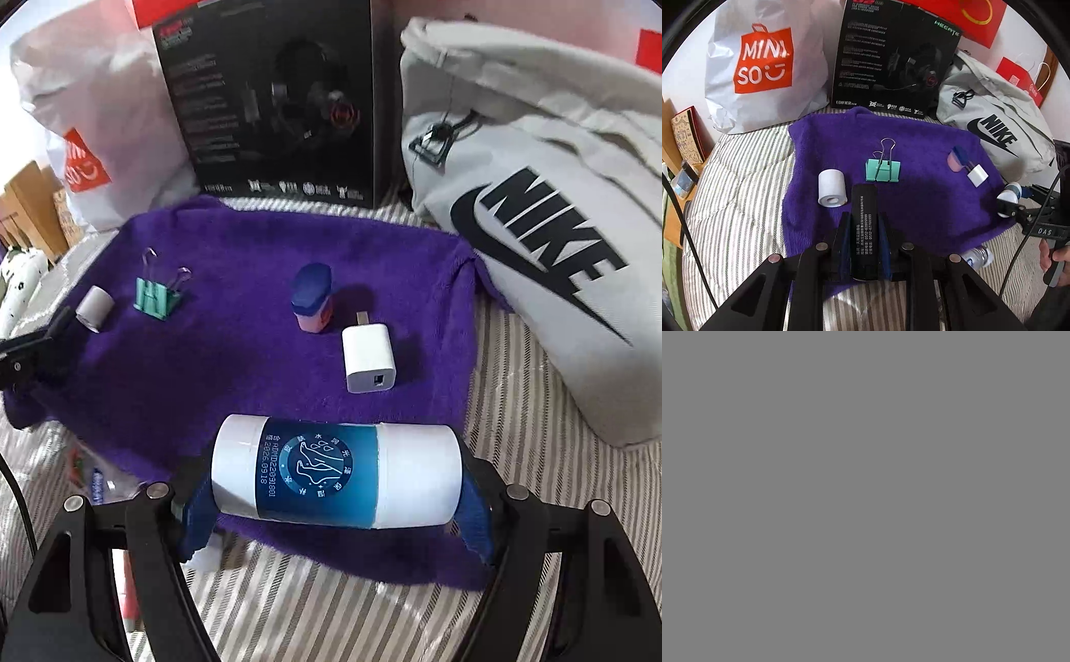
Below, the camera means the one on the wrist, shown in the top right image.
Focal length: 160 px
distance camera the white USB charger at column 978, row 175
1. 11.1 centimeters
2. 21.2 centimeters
2
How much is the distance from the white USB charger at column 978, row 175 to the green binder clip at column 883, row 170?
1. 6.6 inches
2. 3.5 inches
1
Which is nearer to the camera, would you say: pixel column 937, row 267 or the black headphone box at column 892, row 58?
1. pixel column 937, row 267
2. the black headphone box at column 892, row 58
1
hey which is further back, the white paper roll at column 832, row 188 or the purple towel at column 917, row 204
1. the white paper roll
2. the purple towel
2
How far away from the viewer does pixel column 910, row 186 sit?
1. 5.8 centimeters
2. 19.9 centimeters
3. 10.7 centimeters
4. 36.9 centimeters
2
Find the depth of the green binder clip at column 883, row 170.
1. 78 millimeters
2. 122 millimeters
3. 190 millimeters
3
